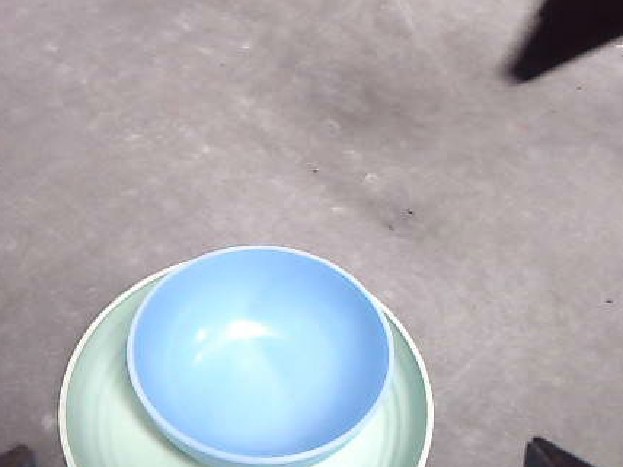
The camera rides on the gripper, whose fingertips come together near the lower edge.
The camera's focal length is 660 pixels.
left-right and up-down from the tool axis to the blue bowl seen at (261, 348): left by 0.014 m, then down by 0.095 m
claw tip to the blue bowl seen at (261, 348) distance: 0.276 m
